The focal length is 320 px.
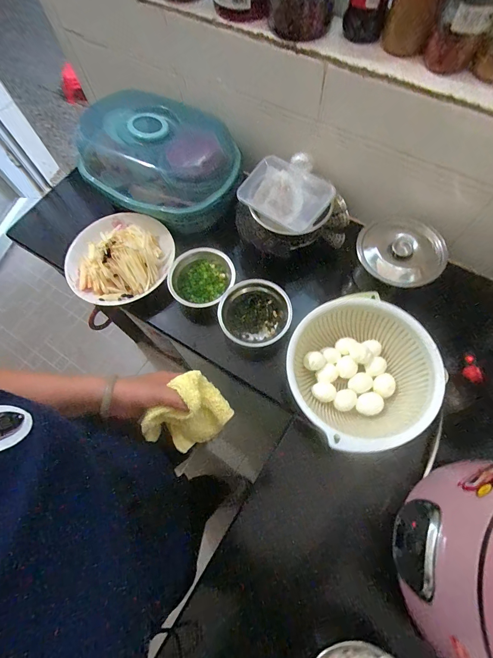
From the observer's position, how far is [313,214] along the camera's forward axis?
0.59m

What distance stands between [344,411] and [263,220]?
0.39 m

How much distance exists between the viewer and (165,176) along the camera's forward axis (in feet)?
2.12

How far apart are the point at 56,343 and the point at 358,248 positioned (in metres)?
1.48

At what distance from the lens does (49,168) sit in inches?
79.21

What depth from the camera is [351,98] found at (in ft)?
1.77

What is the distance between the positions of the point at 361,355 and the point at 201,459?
33.5 centimetres

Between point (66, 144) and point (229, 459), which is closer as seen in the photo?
point (229, 459)

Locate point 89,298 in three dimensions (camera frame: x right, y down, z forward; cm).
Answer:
(-32.0, -6.3, 64.9)

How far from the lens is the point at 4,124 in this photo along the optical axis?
1.65 metres

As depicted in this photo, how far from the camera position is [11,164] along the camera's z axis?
1.73 metres

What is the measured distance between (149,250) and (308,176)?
35.4 centimetres

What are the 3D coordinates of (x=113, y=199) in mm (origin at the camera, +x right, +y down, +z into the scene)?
(-292, -284, 699)

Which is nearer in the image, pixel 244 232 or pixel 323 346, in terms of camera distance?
pixel 323 346

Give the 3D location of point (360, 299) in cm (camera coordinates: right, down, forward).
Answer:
(19.2, -4.9, 53.5)

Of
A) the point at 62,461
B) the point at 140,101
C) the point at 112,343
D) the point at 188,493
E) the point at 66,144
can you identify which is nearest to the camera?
the point at 62,461

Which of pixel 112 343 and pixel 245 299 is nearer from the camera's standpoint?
pixel 245 299

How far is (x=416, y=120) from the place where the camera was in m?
0.51

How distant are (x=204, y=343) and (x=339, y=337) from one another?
277 millimetres

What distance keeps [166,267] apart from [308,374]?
0.36 meters

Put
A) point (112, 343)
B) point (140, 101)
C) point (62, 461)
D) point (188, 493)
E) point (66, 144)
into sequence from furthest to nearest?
1. point (66, 144)
2. point (112, 343)
3. point (140, 101)
4. point (188, 493)
5. point (62, 461)

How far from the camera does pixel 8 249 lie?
169.0cm

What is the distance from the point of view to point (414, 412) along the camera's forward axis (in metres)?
0.49
